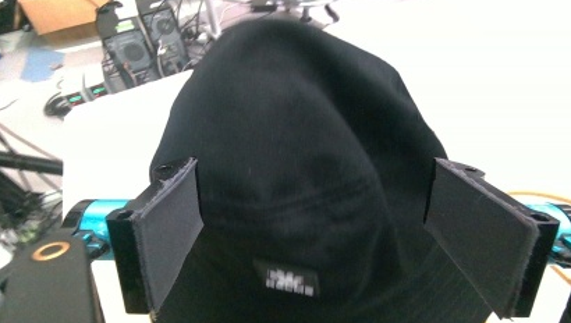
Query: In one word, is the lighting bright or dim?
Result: Bright
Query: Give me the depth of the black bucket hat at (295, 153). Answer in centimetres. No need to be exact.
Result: 13 cm
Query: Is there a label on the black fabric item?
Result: Yes, there is a small label near its lower edge.
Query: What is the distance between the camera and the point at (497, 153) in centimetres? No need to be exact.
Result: 30 cm
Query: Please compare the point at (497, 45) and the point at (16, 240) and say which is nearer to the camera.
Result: the point at (497, 45)
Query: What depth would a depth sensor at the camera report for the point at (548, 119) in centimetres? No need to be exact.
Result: 33 cm
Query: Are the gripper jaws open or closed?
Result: Open wide
